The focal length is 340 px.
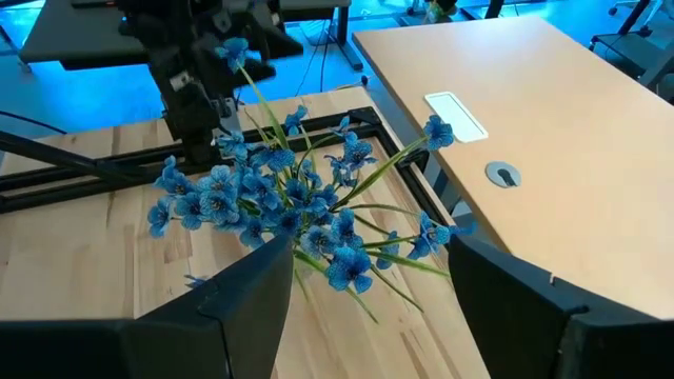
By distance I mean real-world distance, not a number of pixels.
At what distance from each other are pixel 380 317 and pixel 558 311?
1.587ft

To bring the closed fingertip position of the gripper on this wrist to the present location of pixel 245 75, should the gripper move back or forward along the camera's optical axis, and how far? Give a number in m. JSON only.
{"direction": "forward", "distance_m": 0.229}

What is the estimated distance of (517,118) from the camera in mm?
857

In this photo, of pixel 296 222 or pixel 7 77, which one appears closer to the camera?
pixel 296 222

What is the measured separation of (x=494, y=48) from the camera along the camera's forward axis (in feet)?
3.573

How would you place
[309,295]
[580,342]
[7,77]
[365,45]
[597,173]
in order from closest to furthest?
[580,342] → [309,295] → [597,173] → [365,45] → [7,77]

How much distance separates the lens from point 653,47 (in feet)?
8.862

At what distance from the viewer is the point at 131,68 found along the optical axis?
7.749 ft

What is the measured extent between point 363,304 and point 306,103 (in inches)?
19.86

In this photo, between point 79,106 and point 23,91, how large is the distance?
0.419 metres

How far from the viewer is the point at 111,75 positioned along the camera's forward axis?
7.552ft

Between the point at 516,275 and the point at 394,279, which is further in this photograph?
the point at 394,279

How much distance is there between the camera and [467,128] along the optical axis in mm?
817

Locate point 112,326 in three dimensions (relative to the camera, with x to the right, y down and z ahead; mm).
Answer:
(-24, 14, 35)

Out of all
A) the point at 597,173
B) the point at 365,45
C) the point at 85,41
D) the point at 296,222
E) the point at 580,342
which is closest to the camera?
the point at 580,342

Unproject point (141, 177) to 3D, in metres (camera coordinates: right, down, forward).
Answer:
(-0.378, -0.024, 0.634)

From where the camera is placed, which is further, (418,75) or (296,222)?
(418,75)

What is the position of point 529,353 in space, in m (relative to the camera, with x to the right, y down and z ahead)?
(0.037, 0.033, 0.068)

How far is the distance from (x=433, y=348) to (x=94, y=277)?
1.712ft

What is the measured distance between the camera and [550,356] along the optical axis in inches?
2.44

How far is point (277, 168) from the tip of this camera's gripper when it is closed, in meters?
0.217

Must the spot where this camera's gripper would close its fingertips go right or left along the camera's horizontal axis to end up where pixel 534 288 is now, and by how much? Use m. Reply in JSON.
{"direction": "right", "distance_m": 0.028}

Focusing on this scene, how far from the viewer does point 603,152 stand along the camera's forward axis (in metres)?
0.795

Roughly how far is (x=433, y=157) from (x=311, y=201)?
51.0 cm

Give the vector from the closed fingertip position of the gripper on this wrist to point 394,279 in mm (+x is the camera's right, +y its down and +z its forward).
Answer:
(71, 126, 445)

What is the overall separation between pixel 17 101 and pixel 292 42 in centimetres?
260.2

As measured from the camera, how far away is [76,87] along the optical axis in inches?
86.05
